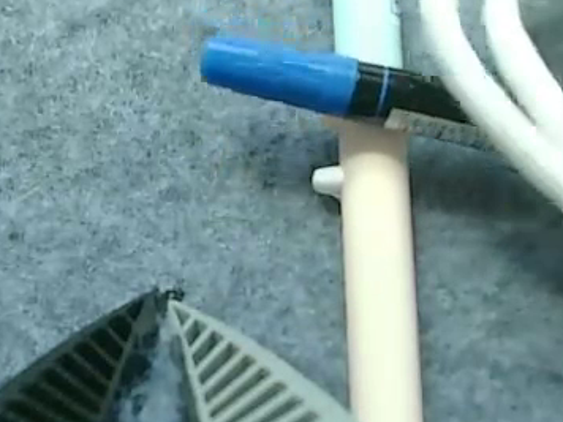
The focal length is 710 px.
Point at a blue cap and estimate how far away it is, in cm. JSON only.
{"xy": [317, 82], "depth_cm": 12.1}
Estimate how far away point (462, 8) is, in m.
0.137
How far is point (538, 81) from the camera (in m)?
0.109
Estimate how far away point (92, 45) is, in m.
0.149
